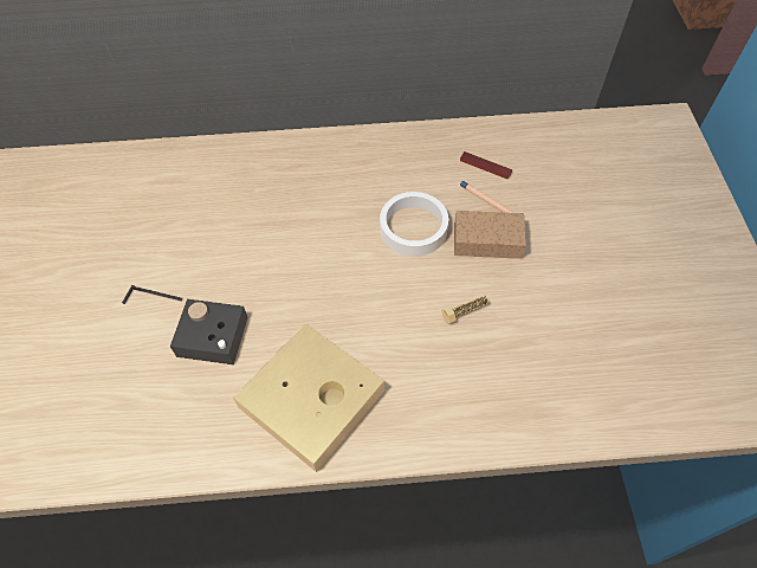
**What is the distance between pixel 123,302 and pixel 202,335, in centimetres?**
13.4 cm.

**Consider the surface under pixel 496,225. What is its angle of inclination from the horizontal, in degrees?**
0°.

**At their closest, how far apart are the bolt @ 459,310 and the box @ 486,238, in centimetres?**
6.7 cm.

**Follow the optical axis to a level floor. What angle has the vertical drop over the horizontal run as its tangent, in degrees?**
58°.

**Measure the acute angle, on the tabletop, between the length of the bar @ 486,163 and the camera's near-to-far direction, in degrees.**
60°.

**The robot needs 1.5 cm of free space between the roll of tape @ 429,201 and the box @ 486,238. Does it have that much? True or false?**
False.

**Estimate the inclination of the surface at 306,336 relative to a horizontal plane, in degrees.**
0°.

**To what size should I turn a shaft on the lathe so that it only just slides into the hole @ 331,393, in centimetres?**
2.9 cm.

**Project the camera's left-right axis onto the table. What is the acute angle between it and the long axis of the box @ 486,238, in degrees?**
4°.

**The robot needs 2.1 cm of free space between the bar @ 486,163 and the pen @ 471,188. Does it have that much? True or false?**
True.

